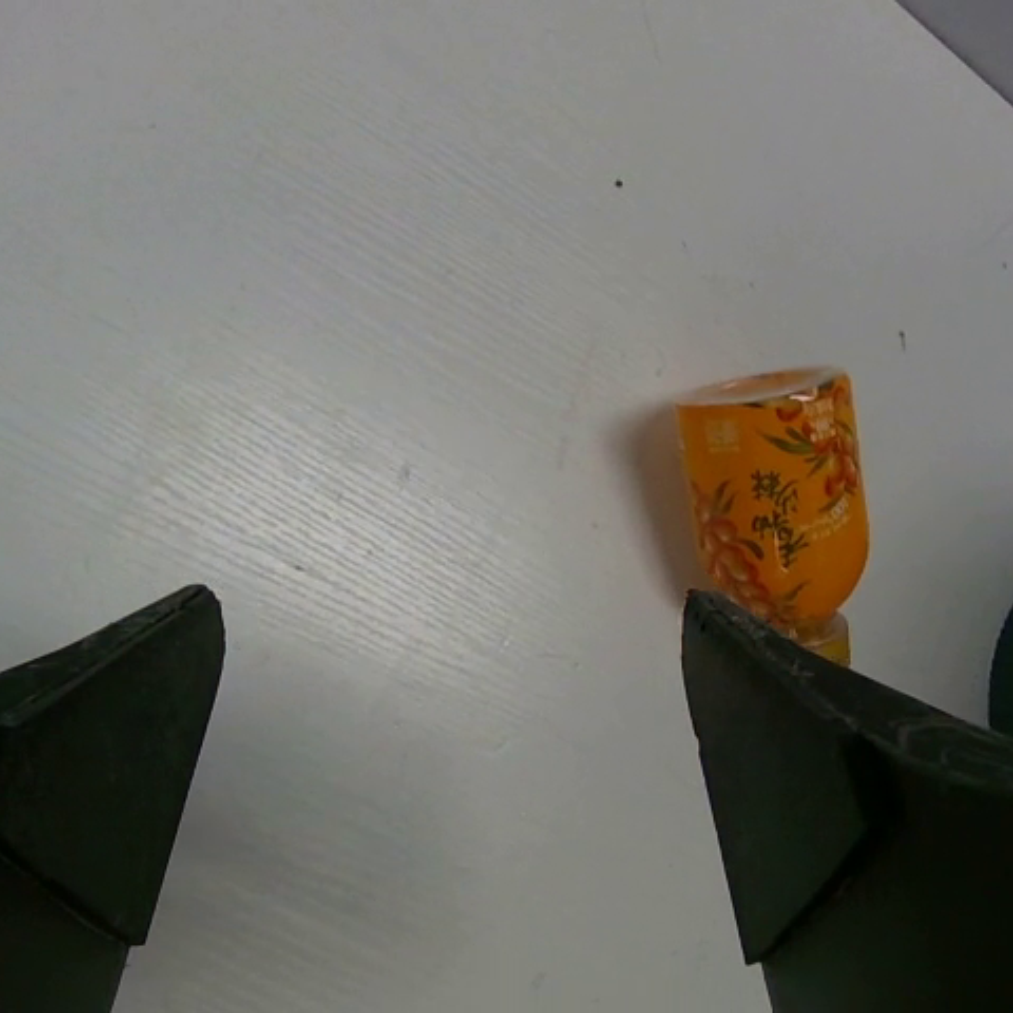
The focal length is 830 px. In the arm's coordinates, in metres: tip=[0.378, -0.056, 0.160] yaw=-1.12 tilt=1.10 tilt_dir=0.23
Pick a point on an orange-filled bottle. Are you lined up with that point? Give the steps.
Orange-filled bottle: pixel (769, 442)
Spot straight below the gripper: (299, 632)
Error right in the image ≈ 0.142 m
Error up in the image ≈ 0.062 m
Image right, in the arm's axes = (cos(yaw), sin(yaw)) = (cos(-1.12), sin(-1.12)) = (0.436, -0.900)
Image up, in the arm's axes = (-sin(yaw), cos(yaw)) = (0.900, 0.436)
Move = error right · image right + error up · image up = 0.142 · (0.436, -0.900) + 0.062 · (0.900, 0.436) = (0.118, -0.101) m
New position = tip + move = (0.378, -0.056) + (0.118, -0.101) = (0.496, -0.157) m
Distance to move = √(0.118² + (-0.101)²) = 0.155 m
Lined up (within 0.02 m)? 0.155 ≥ 0.02, so no
